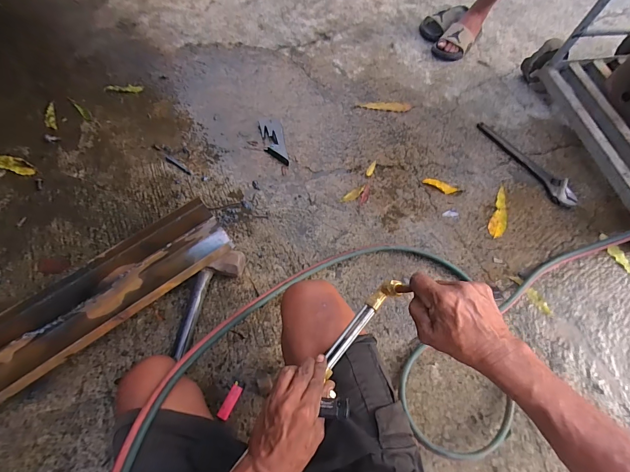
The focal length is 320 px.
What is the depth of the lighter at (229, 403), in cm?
67.7
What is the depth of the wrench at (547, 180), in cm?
101.9
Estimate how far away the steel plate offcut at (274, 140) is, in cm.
98.9
